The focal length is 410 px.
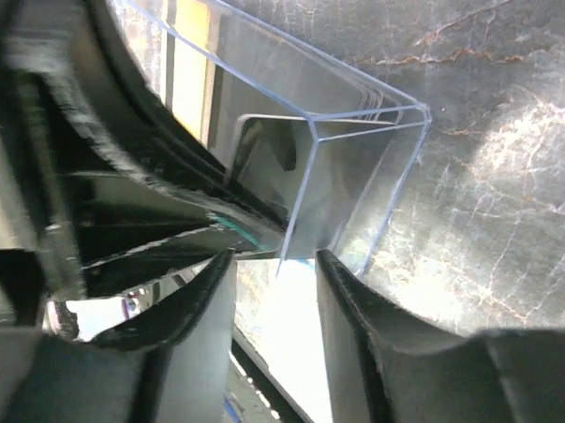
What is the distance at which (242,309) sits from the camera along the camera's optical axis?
30.2 centimetres

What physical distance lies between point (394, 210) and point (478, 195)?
38 millimetres

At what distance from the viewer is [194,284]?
10.7 centimetres

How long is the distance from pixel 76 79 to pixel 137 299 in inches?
18.76

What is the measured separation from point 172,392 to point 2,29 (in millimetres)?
70

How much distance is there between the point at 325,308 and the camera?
13.1 cm

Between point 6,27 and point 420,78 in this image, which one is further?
point 420,78

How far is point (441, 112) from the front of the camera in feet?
0.49

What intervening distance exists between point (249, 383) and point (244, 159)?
23.1cm

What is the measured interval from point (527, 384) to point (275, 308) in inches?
9.47

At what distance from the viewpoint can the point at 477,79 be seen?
5.36 inches

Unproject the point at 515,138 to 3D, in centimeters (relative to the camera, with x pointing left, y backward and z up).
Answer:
(-7.6, -13.1, 2.4)

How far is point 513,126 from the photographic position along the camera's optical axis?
0.13 meters

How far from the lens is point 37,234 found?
0.312 feet

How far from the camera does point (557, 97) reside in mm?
119

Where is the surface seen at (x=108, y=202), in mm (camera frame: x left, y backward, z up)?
(54, -125, 3)

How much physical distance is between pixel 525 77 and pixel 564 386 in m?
0.12

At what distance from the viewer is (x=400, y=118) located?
15.6cm

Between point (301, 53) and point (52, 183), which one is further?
point (301, 53)

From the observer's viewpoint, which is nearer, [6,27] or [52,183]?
[6,27]

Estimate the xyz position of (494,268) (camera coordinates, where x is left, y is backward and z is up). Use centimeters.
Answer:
(-7.7, -14.7, -2.1)

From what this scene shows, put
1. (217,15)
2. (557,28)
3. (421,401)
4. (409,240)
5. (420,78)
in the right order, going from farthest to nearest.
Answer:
(217,15)
(409,240)
(420,78)
(557,28)
(421,401)

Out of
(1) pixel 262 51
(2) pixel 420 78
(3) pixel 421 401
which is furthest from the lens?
(1) pixel 262 51
